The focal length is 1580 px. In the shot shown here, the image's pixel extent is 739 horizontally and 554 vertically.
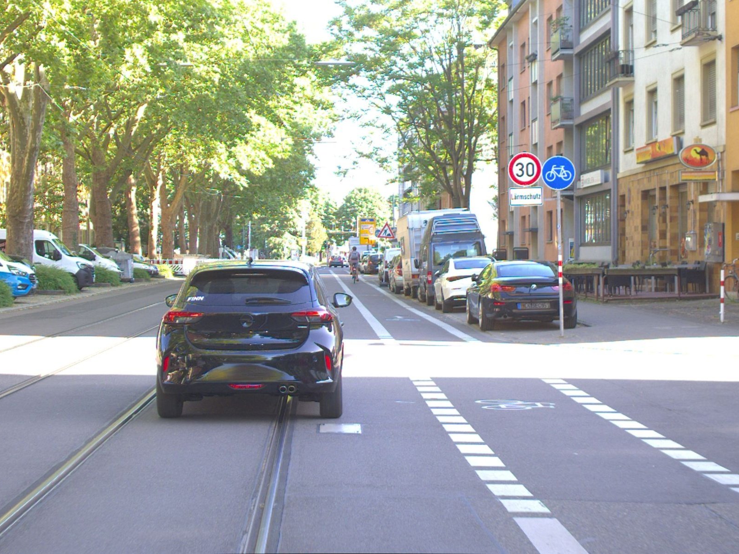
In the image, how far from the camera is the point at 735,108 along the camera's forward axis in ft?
136

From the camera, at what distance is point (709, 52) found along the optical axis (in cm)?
4435

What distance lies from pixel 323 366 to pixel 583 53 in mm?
51657

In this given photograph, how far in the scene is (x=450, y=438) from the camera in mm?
13384

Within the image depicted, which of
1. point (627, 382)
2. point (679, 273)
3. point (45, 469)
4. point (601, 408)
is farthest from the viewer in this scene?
point (679, 273)

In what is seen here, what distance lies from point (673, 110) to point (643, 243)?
5972 mm

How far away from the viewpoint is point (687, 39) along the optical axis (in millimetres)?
47032

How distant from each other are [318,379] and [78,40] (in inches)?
1500

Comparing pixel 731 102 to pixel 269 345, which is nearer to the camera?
pixel 269 345

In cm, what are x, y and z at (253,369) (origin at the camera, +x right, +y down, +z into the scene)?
(-99, 78, 1349)

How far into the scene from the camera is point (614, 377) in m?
19.7

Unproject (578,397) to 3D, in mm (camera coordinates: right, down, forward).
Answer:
(2247, 1289, 17043)

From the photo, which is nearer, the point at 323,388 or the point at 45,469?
the point at 45,469

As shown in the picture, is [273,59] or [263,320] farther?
[273,59]

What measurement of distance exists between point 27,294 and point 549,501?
126ft

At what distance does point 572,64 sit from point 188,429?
186 feet

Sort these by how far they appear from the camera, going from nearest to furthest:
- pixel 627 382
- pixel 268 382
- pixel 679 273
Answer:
1. pixel 268 382
2. pixel 627 382
3. pixel 679 273

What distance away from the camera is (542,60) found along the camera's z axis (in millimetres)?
78303

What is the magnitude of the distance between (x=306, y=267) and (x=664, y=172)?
37009mm

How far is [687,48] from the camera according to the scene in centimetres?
4717

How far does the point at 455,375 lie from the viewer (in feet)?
65.5

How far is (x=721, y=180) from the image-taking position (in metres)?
41.2

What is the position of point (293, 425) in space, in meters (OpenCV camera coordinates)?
(-0.69, 1.35, 14.45)
